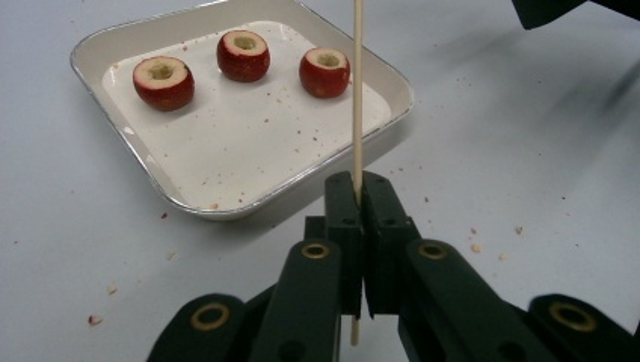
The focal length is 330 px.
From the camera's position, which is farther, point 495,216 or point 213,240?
point 495,216

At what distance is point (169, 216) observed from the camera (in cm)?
14.4

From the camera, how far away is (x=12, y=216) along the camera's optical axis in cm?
13.5

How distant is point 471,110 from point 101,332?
0.229m

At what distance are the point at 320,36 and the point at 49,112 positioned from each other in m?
0.168

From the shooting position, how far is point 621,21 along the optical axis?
0.337m

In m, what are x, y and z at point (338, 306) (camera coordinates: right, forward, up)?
(0.003, 0.059, -0.023)

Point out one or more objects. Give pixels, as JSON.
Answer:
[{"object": "skewer", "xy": [358, 106]}]

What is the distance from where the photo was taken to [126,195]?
0.484 ft

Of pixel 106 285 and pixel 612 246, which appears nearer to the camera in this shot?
pixel 106 285

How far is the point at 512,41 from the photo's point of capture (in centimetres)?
28.4

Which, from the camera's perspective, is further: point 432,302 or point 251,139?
point 251,139

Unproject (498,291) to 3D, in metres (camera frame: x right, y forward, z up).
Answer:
(0.078, 0.143, -0.049)

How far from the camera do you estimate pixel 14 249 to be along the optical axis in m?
0.127

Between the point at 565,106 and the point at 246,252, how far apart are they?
0.245 metres

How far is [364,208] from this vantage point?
8.7cm

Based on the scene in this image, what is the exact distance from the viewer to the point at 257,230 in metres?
0.146

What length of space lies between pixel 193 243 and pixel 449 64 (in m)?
0.221
